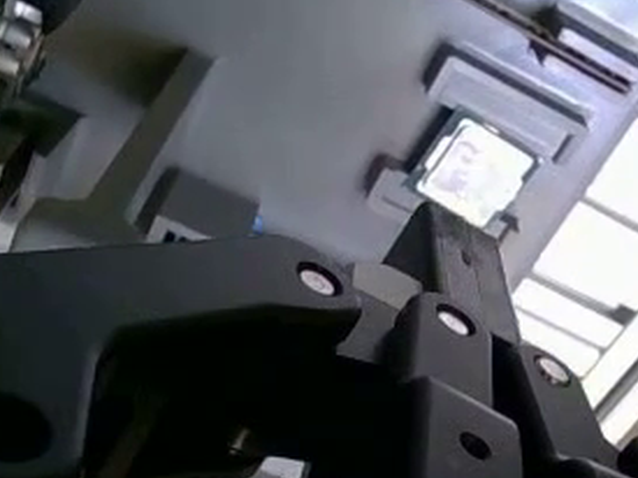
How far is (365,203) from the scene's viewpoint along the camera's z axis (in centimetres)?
34.9

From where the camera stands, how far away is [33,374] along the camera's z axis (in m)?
0.075

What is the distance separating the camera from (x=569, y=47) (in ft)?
0.997

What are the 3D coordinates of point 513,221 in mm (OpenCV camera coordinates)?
(75, -6, 345)

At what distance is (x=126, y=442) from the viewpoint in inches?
3.70

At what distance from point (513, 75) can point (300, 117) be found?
0.077 metres

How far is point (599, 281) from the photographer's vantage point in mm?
368

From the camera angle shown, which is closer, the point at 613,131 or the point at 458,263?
the point at 458,263

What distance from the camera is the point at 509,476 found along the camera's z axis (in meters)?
0.088

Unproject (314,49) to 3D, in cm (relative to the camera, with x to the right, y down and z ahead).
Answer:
(-0.1, -6.5, 32.3)

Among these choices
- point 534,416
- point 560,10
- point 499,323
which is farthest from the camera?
point 560,10

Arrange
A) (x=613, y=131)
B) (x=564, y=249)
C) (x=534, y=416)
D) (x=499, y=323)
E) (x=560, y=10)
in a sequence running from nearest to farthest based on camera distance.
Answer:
(x=534, y=416) → (x=499, y=323) → (x=560, y=10) → (x=613, y=131) → (x=564, y=249)

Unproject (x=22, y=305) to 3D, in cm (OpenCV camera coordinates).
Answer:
(-2.6, 0.6, 8.3)

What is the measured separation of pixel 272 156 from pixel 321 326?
0.243 metres

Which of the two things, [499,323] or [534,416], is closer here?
[534,416]

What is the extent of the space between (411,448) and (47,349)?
0.112 ft

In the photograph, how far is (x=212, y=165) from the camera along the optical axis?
347mm

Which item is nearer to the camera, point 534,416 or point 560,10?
point 534,416

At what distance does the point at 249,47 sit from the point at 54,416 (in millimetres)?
264

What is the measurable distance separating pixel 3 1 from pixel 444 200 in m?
0.160

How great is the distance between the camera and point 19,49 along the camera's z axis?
0.872 ft

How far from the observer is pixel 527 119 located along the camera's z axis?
1.050 ft

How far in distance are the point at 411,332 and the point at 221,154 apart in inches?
9.51
